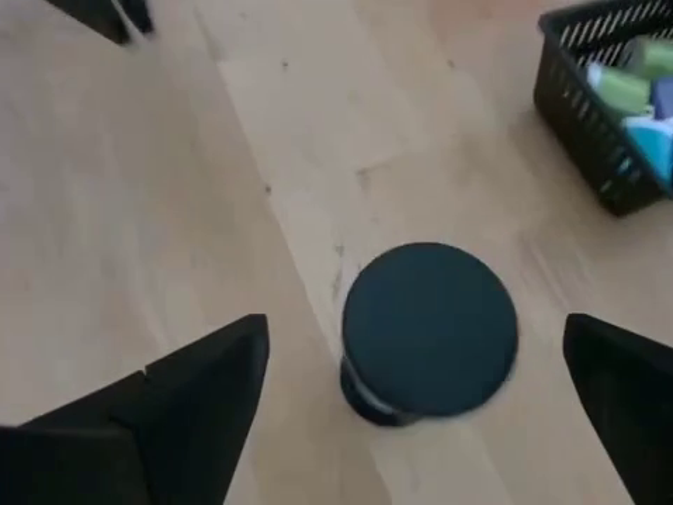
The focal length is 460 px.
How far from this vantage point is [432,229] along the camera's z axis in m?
0.228

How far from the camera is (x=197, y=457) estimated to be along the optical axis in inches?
3.00

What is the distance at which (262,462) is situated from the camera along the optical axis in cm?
19.0

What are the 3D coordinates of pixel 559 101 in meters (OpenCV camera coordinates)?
(0.118, -0.079, 0.232)

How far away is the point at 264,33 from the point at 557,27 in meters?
0.163

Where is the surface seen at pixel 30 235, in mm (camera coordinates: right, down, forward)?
(-145, -8, 228)

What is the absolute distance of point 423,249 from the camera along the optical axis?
121mm

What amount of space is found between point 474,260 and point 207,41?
0.748 feet

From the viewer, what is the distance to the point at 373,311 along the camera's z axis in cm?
11.4

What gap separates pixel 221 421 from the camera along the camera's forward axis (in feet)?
0.276

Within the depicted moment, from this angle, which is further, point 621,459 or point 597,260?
point 597,260

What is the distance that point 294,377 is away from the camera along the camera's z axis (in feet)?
0.664

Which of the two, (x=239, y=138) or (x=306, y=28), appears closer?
(x=239, y=138)

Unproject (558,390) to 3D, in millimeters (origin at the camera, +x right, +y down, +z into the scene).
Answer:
(101, 62, 199)

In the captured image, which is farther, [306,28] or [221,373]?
[306,28]

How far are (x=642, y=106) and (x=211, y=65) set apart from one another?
0.235 meters

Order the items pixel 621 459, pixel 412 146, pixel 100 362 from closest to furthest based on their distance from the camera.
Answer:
1. pixel 621 459
2. pixel 100 362
3. pixel 412 146

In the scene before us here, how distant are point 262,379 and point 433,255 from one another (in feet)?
0.173

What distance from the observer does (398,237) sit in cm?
22.7

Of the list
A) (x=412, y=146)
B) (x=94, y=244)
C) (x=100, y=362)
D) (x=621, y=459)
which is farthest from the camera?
(x=412, y=146)

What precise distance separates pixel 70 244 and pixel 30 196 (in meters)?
0.036

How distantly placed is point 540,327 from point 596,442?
0.054m

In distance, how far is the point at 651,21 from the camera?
23.8cm
